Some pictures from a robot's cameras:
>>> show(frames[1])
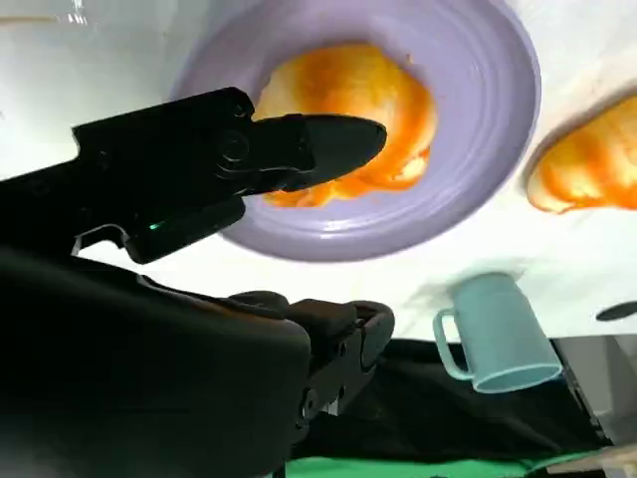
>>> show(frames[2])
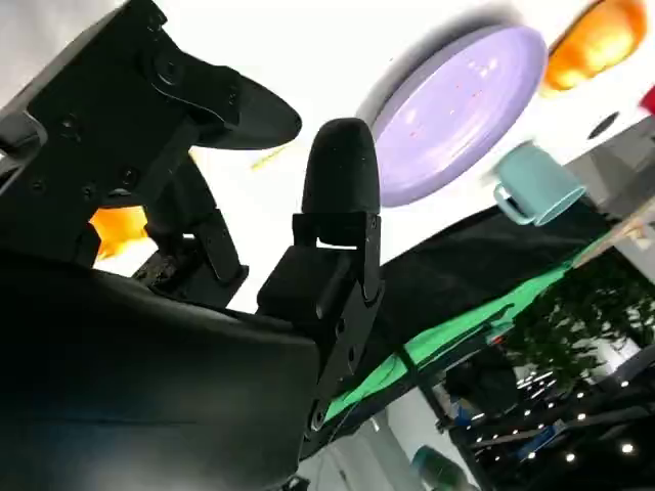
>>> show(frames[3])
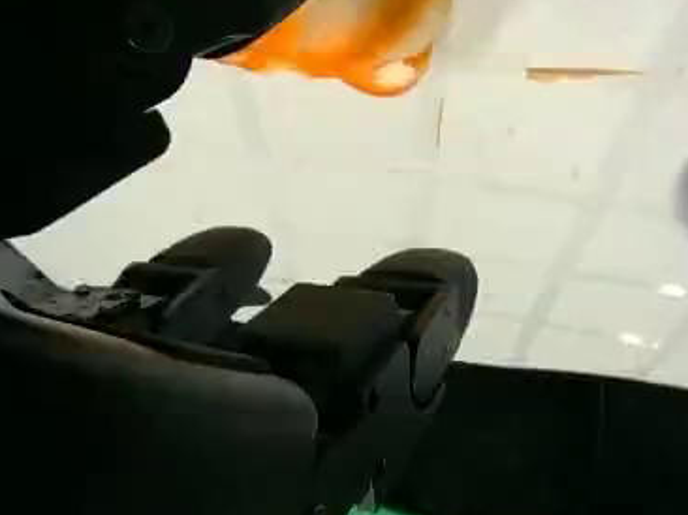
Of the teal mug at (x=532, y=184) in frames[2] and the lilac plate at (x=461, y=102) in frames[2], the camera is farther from the teal mug.
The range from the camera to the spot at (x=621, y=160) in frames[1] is 220 mm.
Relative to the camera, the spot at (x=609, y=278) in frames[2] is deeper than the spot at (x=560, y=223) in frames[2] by 2376 mm.
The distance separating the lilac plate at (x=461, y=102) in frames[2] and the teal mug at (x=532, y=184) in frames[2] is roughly 222 mm.
